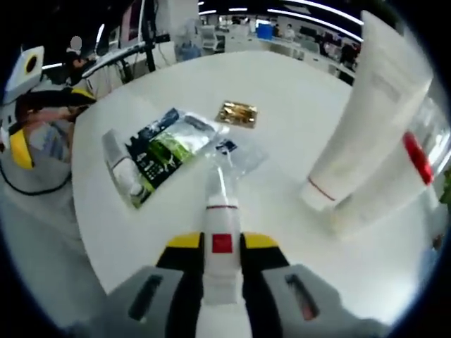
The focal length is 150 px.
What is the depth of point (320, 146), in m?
0.200
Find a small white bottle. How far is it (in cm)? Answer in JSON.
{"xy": [220, 239], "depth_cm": 10.0}
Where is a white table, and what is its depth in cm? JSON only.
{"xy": [296, 106], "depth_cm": 26.9}
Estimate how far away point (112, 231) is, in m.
0.120
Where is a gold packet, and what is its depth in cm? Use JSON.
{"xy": [236, 113], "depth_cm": 24.0}
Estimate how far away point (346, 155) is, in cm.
8.1
